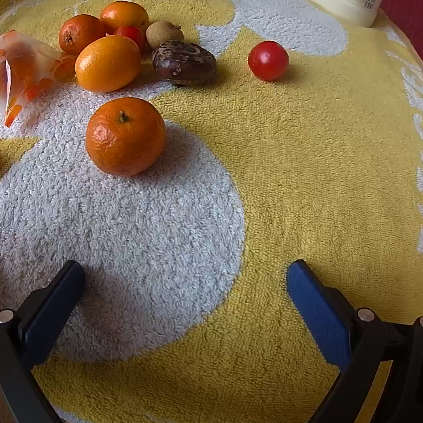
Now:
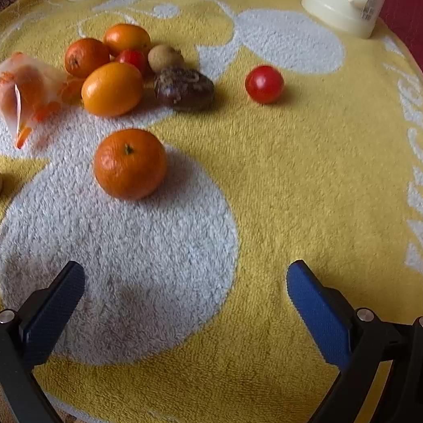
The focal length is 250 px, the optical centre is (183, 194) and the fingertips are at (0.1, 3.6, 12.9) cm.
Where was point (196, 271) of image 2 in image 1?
[198, 254]
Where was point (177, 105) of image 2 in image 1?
[176, 77]
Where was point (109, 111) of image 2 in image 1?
[104, 86]
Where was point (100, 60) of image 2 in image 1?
[96, 36]
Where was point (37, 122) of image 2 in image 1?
[28, 100]
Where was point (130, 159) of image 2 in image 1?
[125, 128]
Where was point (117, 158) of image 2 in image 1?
[111, 127]
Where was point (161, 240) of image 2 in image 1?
[159, 220]
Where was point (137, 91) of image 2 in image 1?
[134, 65]
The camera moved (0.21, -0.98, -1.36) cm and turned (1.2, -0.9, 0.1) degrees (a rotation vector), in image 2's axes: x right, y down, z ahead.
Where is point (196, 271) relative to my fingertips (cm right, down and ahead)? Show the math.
Match in image 1: (198, 254)
Lens distortion: too large to triangulate
Depth by eye: about 12.7 cm
Right of the camera = (x - centre x) * depth / focal length = (196 - 183) * 12.7 / 250 = 0.7 cm
Down from the camera = (y - centre y) * depth / focal length = (271 - 194) * 12.7 / 250 = 3.9 cm
From the fingertips = (right, down, depth) - fingertips = (0.7, 3.9, 12.7) - (0.1, 3.6, 12.9) = (0.6, 0.3, -0.2) cm
Between the fingers? yes
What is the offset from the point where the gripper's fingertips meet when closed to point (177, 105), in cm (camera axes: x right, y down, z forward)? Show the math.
Match in image 1: (176, 77)
Lens distortion: too large to triangulate
Depth by eye: about 15.5 cm
Right of the camera: about -0.4 cm
Down from the camera: about -5.8 cm
From the fingertips = (right, down, depth) - fingertips = (-0.4, -5.8, 15.5) - (0.1, 3.6, 12.9) = (-0.5, -9.4, 2.6) cm
Between the fingers? no
